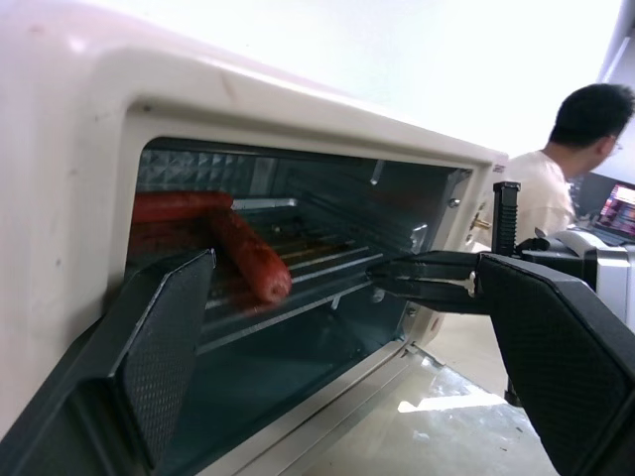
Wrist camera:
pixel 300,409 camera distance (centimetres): 25.6
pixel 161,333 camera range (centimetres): 7.2
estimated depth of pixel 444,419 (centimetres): 29.6
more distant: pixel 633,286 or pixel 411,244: pixel 411,244
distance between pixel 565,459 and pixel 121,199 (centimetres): 9.8
